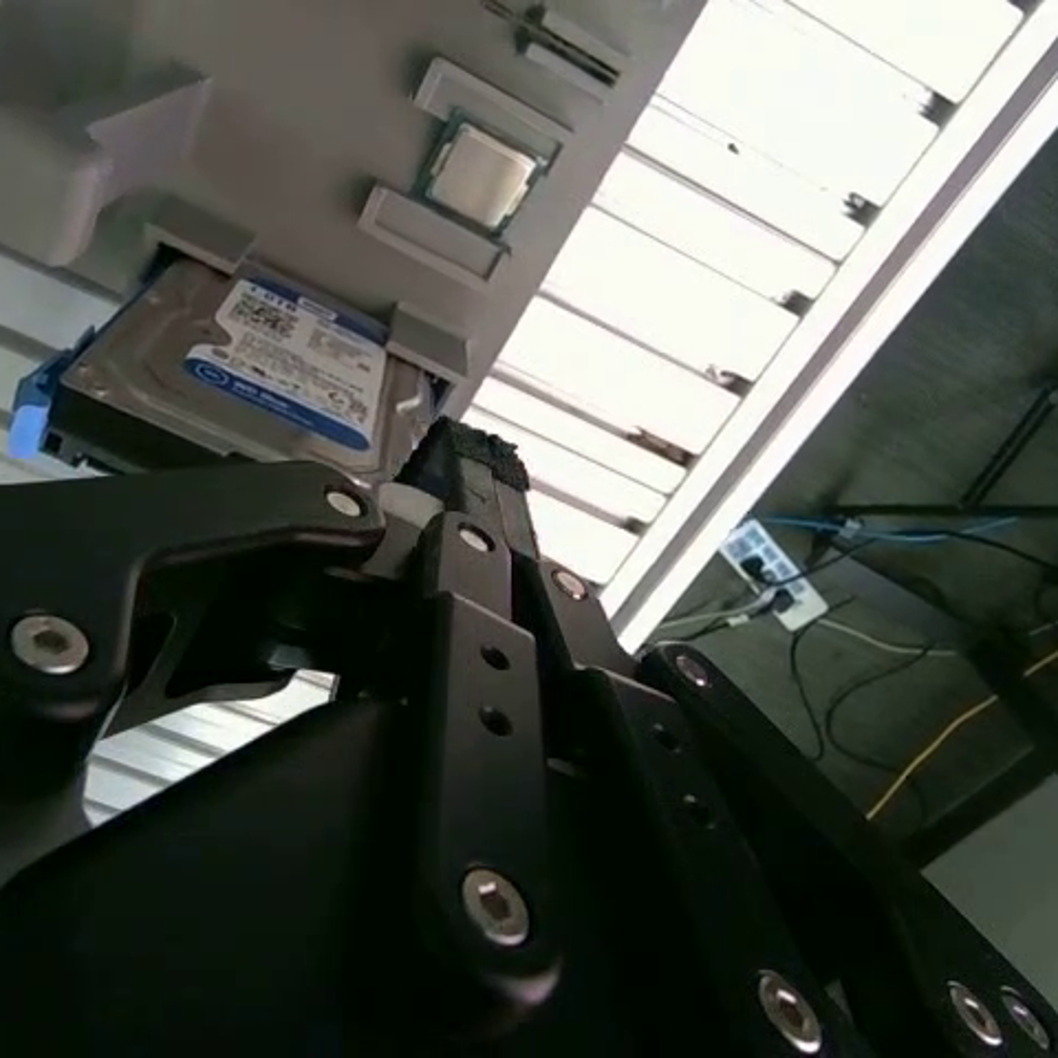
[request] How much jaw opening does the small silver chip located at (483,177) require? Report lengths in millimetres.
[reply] 35 millimeters.
